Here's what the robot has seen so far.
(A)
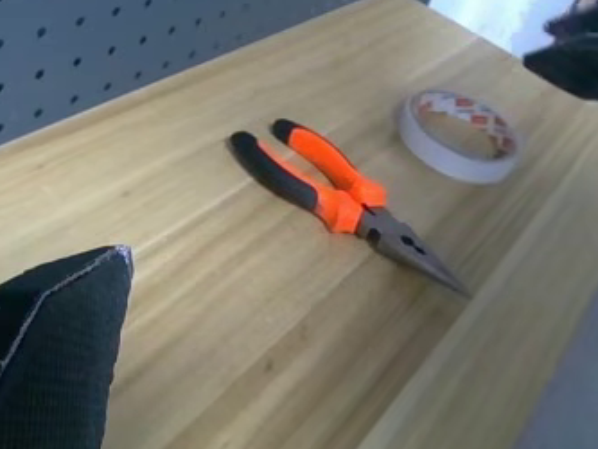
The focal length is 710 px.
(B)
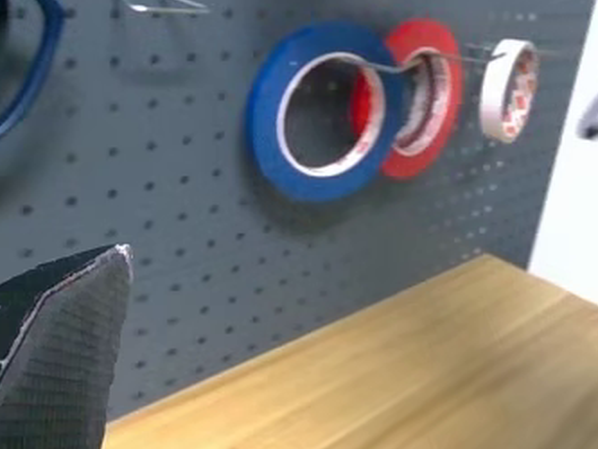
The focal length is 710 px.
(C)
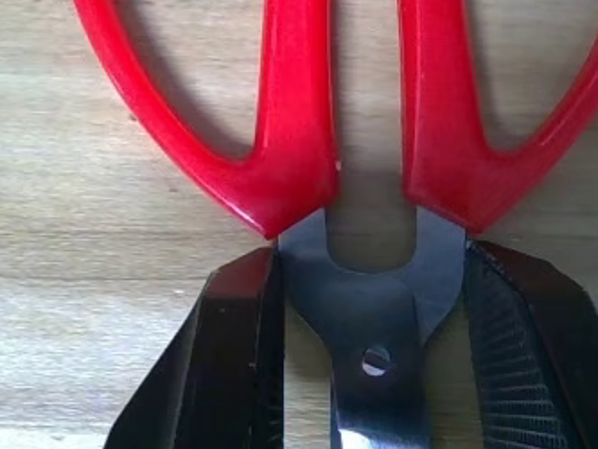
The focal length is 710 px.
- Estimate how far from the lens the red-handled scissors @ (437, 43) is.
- approx. 10.3 cm
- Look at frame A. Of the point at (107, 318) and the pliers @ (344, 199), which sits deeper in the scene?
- the pliers @ (344, 199)
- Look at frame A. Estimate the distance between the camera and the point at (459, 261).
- approx. 40.7 cm
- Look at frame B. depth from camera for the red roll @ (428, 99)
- approx. 54.8 cm
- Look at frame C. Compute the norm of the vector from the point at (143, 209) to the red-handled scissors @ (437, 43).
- approx. 4.9 cm
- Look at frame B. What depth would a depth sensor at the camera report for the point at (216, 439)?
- approx. 44.9 cm
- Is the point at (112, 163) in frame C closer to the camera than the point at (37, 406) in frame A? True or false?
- false
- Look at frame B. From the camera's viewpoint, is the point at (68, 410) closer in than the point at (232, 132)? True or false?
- true
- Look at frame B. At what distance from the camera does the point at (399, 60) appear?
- approx. 48.3 cm
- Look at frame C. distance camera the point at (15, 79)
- approx. 10.9 cm
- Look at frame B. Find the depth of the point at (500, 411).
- approx. 51.0 cm
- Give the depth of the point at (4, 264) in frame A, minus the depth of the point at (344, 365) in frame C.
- 21.6 cm
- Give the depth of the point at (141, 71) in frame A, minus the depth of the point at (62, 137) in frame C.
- 32.4 cm
